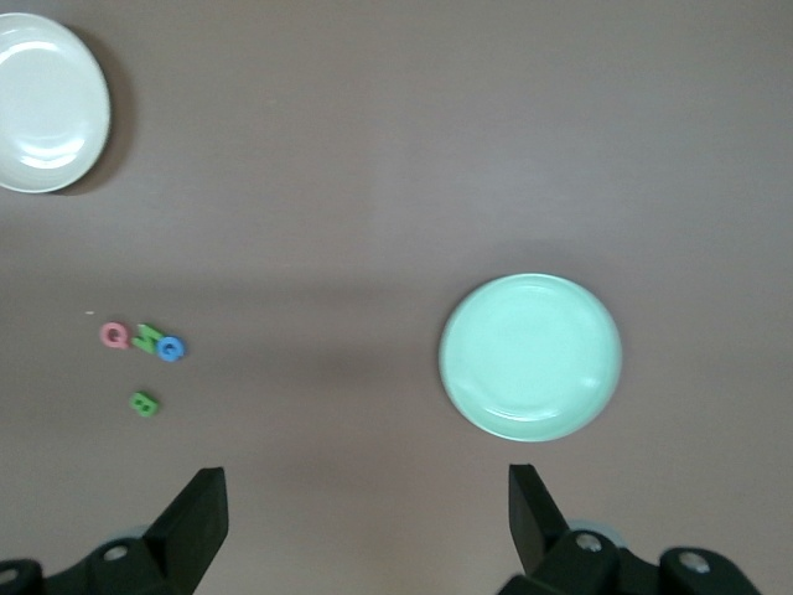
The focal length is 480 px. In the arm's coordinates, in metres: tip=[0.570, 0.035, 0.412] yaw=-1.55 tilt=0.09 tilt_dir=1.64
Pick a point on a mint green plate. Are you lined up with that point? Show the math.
Mint green plate: at (529, 358)
Going straight down, the gripper lands at: (419, 307)
Offset right in the picture ≈ 0.131 m
Offset up in the picture ≈ -0.060 m
Picture right, in the arm's axes = (cos(yaw), sin(yaw)) = (cos(-1.55), sin(-1.55)) = (0.021, -1.000)
Picture up, in the arm's axes = (-sin(yaw), cos(yaw)) = (1.000, 0.021)
Move = offset right × picture right + offset up × picture up = 0.131 × (0.021, -1.000) + (-0.060) × (1.000, 0.021) = (-0.057, -0.132) m
Target = tip + move = (0.570, 0.035) + (-0.057, -0.132) = (0.513, -0.097) m
Distance to move = √((-0.057)² + (-0.132)²) = 0.144 m
Lined up (within 0.02 m)? 0.144 ≥ 0.02, so no
